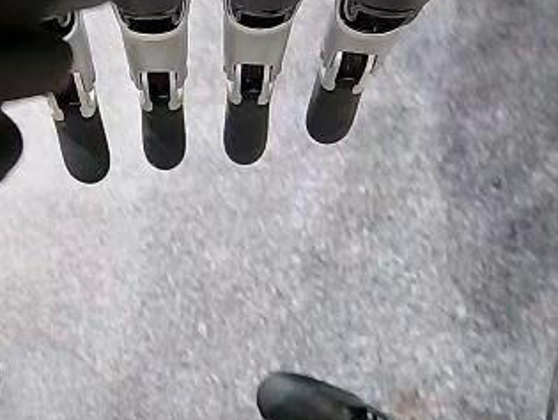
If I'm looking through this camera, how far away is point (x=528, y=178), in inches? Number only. 27.3
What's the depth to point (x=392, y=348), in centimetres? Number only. 62.4
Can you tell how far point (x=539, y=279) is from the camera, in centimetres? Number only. 64.4
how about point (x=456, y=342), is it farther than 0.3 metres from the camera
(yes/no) Yes.
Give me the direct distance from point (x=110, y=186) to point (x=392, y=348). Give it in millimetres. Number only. 407
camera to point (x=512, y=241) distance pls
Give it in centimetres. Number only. 66.4
